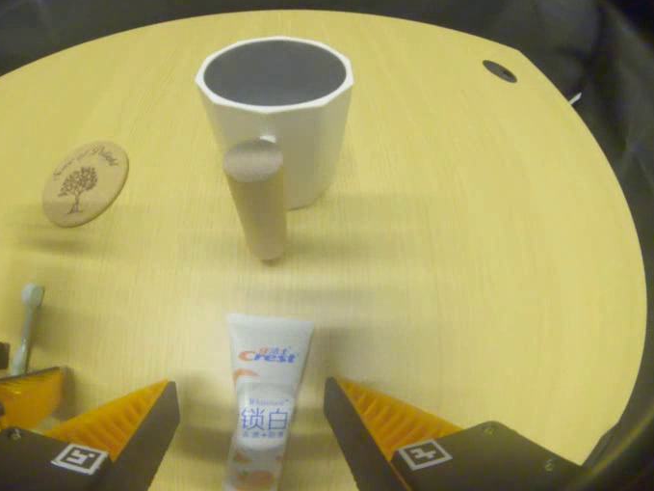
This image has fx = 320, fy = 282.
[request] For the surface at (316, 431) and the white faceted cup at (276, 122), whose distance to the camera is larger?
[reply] the surface at (316, 431)
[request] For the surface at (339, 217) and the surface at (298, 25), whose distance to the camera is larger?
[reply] the surface at (298, 25)
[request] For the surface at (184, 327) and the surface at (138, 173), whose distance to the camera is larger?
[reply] the surface at (138, 173)
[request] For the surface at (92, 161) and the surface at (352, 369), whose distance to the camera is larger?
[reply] the surface at (92, 161)
